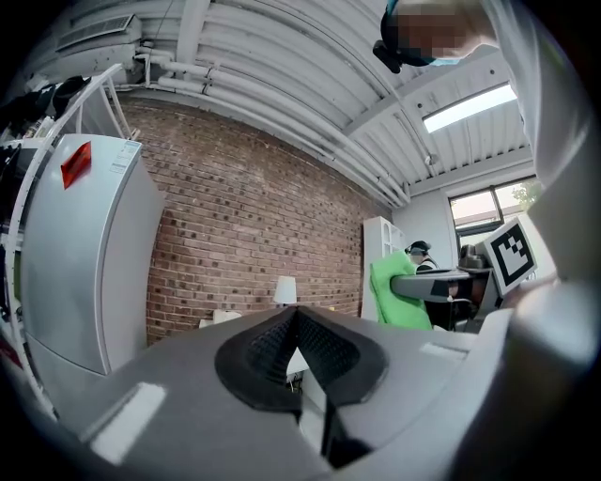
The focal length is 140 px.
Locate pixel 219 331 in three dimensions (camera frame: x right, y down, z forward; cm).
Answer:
(-4.5, 5.3, 6.6)

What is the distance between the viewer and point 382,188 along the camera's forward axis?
209.8 cm

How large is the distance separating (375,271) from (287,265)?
108.6 cm

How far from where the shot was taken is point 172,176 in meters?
0.799

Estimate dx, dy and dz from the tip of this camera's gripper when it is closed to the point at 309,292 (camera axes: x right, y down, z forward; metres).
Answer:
(0.100, 0.477, 1.217)

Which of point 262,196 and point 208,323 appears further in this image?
point 262,196

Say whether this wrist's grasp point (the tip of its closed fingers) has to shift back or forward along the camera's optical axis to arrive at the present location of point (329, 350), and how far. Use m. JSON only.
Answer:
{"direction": "back", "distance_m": 0.041}

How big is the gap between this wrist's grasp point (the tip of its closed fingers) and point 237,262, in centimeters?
102.1

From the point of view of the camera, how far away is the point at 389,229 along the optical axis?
1806 millimetres

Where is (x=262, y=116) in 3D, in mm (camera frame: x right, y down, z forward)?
(-345, -1180, 1097)

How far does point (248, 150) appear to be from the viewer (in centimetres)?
117.7

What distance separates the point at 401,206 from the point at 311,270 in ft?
8.346

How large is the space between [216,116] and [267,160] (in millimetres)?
710

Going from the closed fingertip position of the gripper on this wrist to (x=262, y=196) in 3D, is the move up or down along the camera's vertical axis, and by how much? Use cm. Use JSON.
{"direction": "up", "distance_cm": 41.8}

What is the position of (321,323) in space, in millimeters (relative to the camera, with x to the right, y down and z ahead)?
(14, 53, 79)

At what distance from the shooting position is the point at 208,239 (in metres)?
0.914

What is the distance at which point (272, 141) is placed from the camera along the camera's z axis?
1.349m

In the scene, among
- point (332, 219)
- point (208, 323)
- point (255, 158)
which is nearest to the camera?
point (208, 323)

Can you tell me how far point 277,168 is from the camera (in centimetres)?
132.9

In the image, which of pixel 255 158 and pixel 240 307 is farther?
pixel 255 158

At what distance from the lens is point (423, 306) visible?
143 mm

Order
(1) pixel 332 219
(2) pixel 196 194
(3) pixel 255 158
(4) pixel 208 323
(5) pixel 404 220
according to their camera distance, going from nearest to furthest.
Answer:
(4) pixel 208 323
(2) pixel 196 194
(3) pixel 255 158
(1) pixel 332 219
(5) pixel 404 220

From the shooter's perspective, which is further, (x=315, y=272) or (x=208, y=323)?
(x=315, y=272)

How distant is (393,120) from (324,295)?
91.78 inches

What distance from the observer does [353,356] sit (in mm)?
52

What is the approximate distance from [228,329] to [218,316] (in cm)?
97.2

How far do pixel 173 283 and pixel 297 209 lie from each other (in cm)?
120.1
